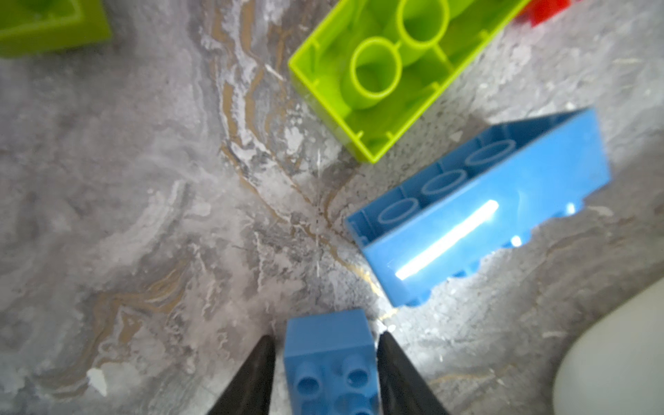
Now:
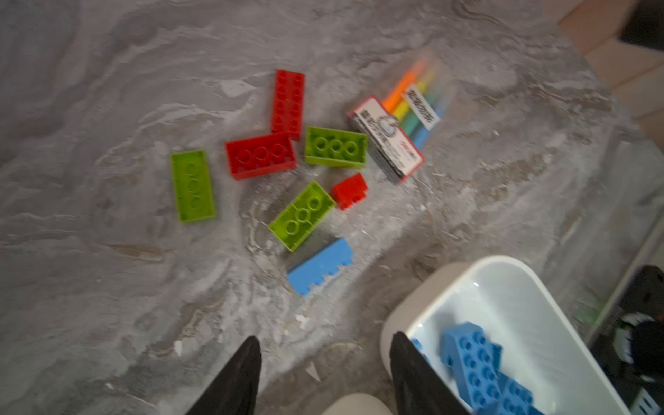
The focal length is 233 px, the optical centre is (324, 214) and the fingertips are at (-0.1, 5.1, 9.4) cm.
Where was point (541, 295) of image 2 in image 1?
out of view
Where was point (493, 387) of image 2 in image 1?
out of view
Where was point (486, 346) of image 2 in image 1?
out of view
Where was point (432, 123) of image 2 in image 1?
out of view
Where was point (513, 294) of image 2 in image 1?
out of view
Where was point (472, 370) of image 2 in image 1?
out of view
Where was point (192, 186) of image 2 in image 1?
out of view
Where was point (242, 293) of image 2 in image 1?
[230, 272]
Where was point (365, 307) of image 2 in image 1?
[530, 305]
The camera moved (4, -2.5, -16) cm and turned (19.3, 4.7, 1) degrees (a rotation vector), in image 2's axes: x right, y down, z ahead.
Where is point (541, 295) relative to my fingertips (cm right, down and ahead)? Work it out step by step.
Match in image 1: out of view, so can't triangulate
Depth ≈ 21.3 cm
Right of the camera ≈ 19.9 cm
Down from the camera ≈ 7.0 cm
Offset = (right, down, depth) − fingertips = (19.9, 7.0, 21.3) − (-0.1, 5.1, 9.4) = (20.0, 1.9, 11.9) cm
Is that point where the fingertips would close? no
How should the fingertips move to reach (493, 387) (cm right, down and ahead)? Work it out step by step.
Match in image 1: out of view, so can't triangulate
Depth ≈ 22.1 cm
Right of the camera ≈ 16.1 cm
Down from the camera ≈ 15.4 cm
Offset = (right, down, depth) − fingertips = (16.1, 15.4, 22.1) − (-0.1, 5.1, 9.4) = (16.2, 10.3, 12.7) cm
Is that point where the fingertips would close? no
